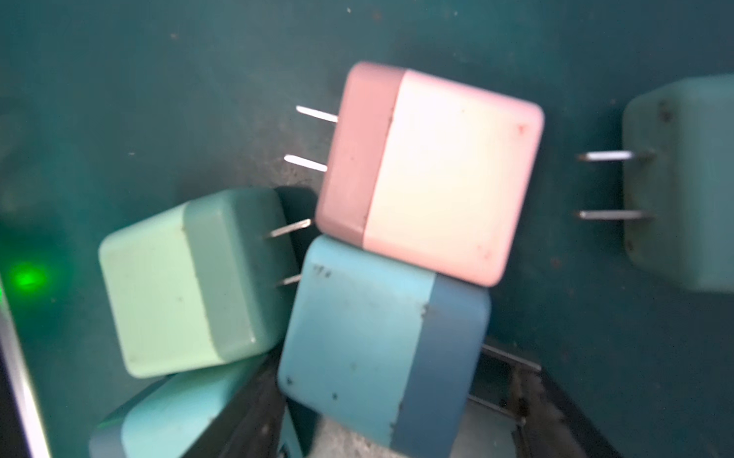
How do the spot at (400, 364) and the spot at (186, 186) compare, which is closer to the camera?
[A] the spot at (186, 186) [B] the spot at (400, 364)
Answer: B
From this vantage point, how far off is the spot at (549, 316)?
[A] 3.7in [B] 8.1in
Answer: A
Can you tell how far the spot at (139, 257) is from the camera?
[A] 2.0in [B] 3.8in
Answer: B
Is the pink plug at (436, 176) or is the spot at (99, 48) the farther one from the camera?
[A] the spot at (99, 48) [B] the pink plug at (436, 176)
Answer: A
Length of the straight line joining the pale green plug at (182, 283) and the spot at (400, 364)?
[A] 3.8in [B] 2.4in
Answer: B
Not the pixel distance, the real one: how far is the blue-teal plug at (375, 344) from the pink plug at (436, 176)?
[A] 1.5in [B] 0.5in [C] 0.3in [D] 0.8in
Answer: A
